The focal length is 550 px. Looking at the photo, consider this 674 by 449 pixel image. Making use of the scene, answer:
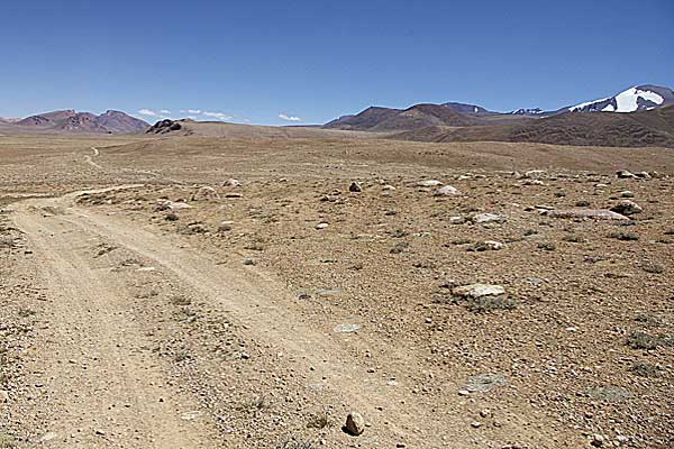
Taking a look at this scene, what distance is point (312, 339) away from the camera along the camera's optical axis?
826 centimetres

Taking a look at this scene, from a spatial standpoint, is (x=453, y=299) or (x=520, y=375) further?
(x=453, y=299)

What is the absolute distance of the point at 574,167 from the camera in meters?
54.5

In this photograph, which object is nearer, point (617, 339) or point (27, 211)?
point (617, 339)

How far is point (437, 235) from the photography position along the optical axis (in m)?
14.6

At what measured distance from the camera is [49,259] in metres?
13.9

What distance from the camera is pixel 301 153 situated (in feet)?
207

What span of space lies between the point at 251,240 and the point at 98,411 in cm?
950

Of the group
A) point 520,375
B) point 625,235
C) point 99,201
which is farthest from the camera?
point 99,201

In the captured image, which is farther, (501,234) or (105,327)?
(501,234)

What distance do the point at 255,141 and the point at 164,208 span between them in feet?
187

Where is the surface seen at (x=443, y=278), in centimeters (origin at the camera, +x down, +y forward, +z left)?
(108, 1084, -211)

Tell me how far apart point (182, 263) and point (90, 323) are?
171 inches

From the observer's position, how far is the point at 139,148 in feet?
250

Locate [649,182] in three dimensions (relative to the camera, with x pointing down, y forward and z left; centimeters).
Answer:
(-180, 2341, -1340)

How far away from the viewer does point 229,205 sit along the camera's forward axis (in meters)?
22.5

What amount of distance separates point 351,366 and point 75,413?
333 cm

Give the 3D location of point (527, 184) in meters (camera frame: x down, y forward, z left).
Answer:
(-1.71, 23.47, -8.18)

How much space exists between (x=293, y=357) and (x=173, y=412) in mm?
1875

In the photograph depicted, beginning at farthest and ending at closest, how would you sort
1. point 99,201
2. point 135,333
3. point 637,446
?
1. point 99,201
2. point 135,333
3. point 637,446

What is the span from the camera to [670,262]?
35.1ft

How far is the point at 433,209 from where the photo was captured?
18.4 metres

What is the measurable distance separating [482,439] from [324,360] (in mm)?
2581
